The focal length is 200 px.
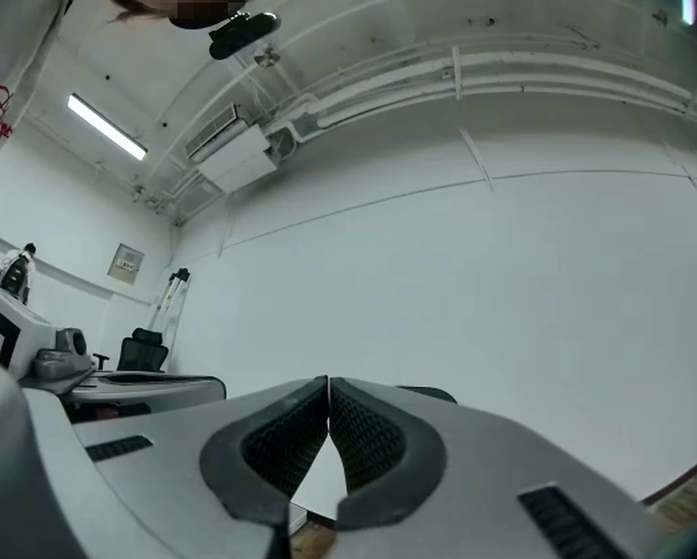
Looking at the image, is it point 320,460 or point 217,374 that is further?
point 217,374

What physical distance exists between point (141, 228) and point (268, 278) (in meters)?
2.547

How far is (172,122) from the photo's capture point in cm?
122.4

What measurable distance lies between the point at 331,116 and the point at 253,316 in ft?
5.020

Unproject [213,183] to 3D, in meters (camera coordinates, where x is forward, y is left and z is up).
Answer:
(1.891, 1.549, 1.129)

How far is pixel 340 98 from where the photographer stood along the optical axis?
3.428 ft

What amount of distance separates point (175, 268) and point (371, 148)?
2791mm

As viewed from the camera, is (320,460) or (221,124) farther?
(221,124)

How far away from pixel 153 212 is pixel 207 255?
5.223 feet

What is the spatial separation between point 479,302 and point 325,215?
3.512 feet

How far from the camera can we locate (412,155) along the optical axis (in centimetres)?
127.2

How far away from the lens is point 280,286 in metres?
1.298

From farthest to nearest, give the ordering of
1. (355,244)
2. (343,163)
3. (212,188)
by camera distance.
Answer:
(212,188), (343,163), (355,244)

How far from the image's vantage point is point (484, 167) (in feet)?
3.385

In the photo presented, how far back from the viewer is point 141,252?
1.974 metres

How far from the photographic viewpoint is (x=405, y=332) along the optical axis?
919 millimetres

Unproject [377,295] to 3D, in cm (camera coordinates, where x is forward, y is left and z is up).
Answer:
(103.3, -15.2, -8.3)

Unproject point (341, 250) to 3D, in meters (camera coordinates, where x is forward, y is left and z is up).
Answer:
(1.213, 0.039, 0.179)

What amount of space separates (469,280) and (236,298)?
156.2 cm

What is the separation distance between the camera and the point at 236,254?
1638mm

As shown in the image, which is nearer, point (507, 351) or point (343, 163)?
point (507, 351)

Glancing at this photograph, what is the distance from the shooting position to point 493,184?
3.208 feet

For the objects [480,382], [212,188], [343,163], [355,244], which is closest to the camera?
[480,382]
